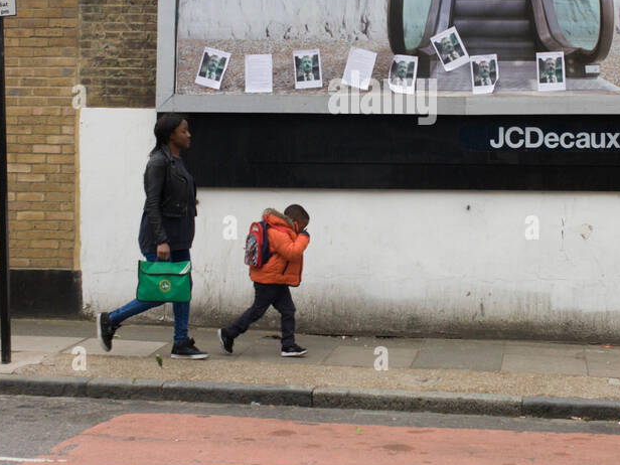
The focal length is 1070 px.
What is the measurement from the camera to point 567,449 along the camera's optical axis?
22.1 feet

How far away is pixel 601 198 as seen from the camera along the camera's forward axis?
31.7 ft

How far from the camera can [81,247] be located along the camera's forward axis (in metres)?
10.5

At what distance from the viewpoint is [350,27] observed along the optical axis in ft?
32.4

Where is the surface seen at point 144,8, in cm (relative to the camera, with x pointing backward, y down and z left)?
(-1027, -215, 159)

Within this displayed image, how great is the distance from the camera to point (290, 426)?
24.0 feet

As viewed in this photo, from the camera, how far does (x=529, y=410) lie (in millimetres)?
7684

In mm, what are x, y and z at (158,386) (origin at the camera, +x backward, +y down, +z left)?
(-8111, 1131, 1109)

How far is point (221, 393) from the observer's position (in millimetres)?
8075

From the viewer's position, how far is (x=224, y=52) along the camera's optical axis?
10.1 meters

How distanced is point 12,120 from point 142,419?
170 inches

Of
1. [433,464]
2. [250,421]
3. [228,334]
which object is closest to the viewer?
[433,464]

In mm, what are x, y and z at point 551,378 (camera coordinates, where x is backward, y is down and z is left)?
(-8325, 1136, -1875)

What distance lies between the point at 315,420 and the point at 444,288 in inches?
110

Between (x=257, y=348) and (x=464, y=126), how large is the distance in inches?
108

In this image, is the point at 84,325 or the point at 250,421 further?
the point at 84,325

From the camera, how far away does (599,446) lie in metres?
6.82

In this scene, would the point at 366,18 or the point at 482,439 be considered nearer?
the point at 482,439

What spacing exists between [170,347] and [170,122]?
6.83ft

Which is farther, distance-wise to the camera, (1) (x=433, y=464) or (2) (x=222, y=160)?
(2) (x=222, y=160)

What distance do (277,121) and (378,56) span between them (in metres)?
1.13

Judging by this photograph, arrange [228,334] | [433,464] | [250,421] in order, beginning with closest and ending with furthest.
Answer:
[433,464], [250,421], [228,334]

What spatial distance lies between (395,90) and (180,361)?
122 inches
